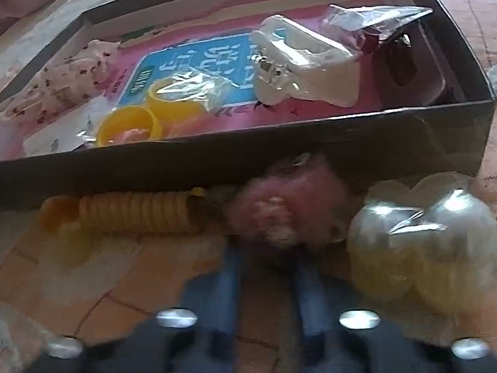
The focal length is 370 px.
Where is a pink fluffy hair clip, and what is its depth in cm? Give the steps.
Pixel: (287, 208)
Edge pixels: (241, 237), (344, 186)
Size in pixels = √((344 − 241)² + (237 − 186)²) = 115 px
Real size ≈ 3.7 cm
Distance = focal length × real size / size in pixels = 370 × 3.7 / 115 = 11.9 cm
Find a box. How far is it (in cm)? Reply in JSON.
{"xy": [411, 138], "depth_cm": 11.7}
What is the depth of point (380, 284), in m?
0.097
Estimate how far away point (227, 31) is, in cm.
26.9
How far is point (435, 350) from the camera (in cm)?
6.9
